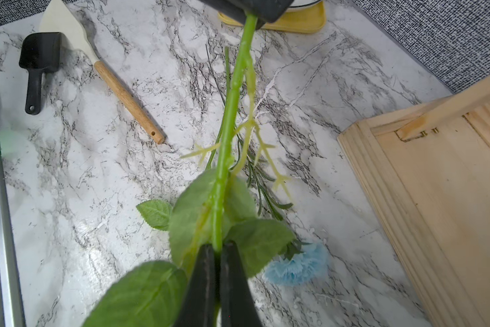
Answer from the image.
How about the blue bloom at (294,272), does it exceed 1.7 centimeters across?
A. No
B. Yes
B
